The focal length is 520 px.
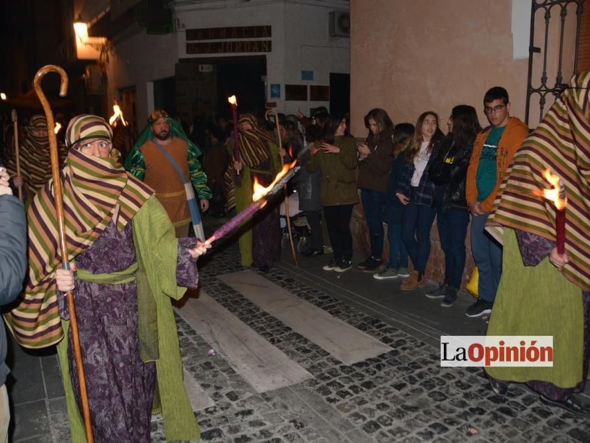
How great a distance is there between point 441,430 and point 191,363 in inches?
90.9

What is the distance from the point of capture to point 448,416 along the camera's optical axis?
381 cm

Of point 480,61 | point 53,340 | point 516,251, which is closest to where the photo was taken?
point 53,340

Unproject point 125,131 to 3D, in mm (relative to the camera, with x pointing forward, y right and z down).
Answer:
(12146, -3914, -2083)

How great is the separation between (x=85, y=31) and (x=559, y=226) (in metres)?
23.9

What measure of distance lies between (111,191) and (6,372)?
3.66 feet

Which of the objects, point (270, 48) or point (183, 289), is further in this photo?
point (270, 48)

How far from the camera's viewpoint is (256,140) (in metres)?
7.38

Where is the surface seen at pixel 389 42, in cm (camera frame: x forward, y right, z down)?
(779, 140, -266)

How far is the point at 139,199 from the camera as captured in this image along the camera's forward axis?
10.4 ft

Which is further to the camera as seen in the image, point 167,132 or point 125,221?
point 167,132

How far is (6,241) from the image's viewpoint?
207 centimetres

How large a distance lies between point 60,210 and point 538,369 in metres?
3.40

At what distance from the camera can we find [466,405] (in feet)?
12.9

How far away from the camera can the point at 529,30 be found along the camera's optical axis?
19.2 ft

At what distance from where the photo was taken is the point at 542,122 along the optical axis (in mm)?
3781

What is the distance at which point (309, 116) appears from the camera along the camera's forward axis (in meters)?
13.7

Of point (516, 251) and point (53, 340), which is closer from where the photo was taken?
point (53, 340)

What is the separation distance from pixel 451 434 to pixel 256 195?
228 centimetres

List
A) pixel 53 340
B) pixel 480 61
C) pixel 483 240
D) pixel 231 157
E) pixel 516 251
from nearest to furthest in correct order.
pixel 53 340
pixel 516 251
pixel 483 240
pixel 480 61
pixel 231 157

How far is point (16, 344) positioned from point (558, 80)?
20.9 ft

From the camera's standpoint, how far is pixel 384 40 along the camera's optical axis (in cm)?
787

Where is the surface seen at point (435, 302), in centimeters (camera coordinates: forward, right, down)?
(607, 163, 95)
